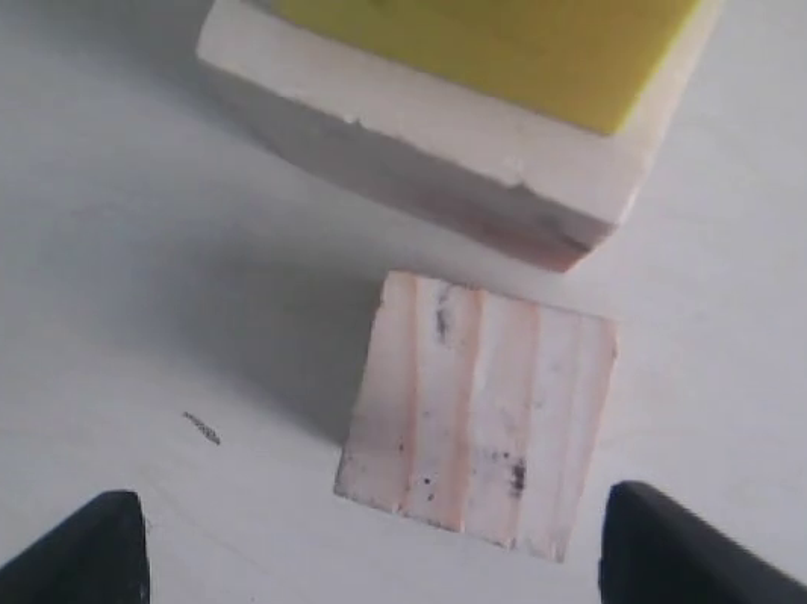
First claim: the yellow cube @ <574, 61> is closer to the camera than the tiny pale wood cube @ <480, 400>. Second claim: the tiny pale wood cube @ <480, 400> is closer to the camera than the yellow cube @ <574, 61>. Which should be accepted, the second claim or the first claim?
the first claim
Would a camera move just long enough to touch the tiny pale wood cube @ <480, 400> be too short to touch the yellow cube @ <574, 61>?
no
